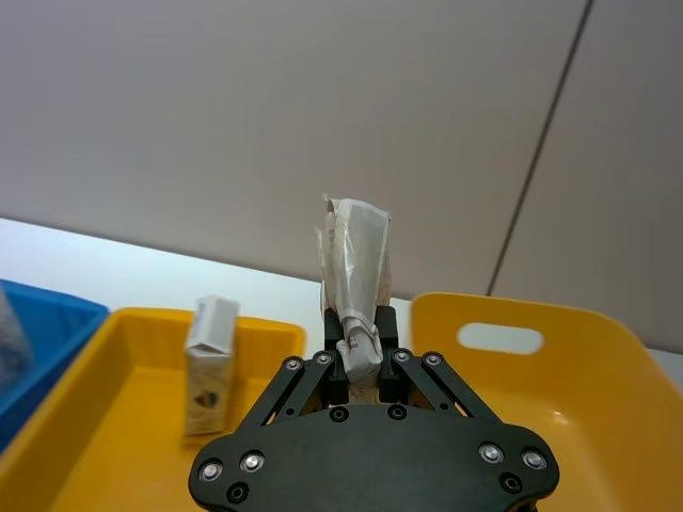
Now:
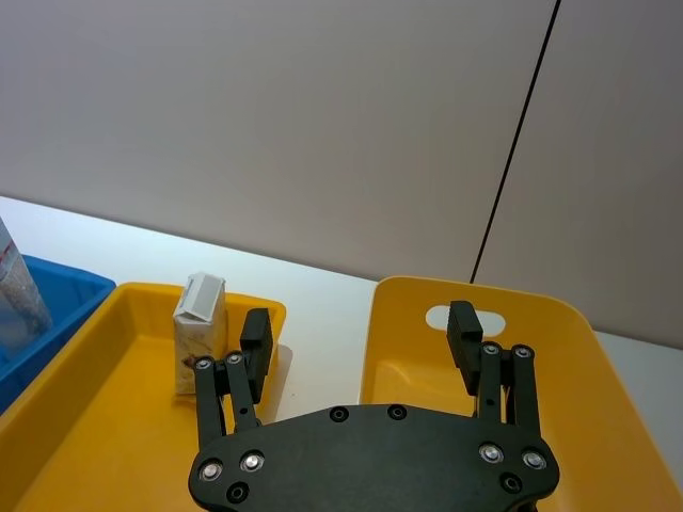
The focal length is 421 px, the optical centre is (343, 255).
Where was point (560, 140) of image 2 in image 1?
[589, 144]
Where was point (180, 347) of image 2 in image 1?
[193, 382]
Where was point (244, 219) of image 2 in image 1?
[245, 233]
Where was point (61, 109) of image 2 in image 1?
[38, 115]
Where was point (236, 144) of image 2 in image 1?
[237, 152]
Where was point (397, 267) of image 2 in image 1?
[410, 280]
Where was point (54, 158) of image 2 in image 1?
[30, 169]
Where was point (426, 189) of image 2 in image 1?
[444, 198]
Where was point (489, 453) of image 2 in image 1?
on the gripper
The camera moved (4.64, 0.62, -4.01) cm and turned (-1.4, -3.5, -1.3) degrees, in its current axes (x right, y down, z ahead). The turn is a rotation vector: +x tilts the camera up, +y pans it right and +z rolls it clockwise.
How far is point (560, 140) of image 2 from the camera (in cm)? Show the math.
In image 1: (589, 144)
Lens distortion: small
With the camera's turn undone = (589, 144) rotated by (1.4, 3.5, 1.3) degrees = (629, 134)
Parallax in x = 629 − 560 = 69 px
Pixels from centre = 629 − 343 = 286 px
Depth = (focal length × move right − pixels from centre × move ahead) ÷ parallax = (421 × 4.64 − 286 × (-4.01)) ÷ 69 = (1953.44 − (-1146.86)) ÷ 69 = 3100.3 ÷ 69 = 44.9 cm
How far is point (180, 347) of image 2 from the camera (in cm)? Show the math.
In image 1: (193, 382)
Lens distortion: small
With the camera's turn undone = (193, 382) rotated by (1.4, 3.5, 1.3) degrees = (220, 365)
Parallax in x = 220 − 180 = 40 px
Pixels from centre = 220 − 343 = -123 px
Depth = (focal length × move right − pixels from centre × move ahead) ÷ parallax = (421 × 4.64 − (-123) × (-4.01)) ÷ 40 = (1953.44 − 493.23) ÷ 40 = 1460.21 ÷ 40 = 36.5 cm
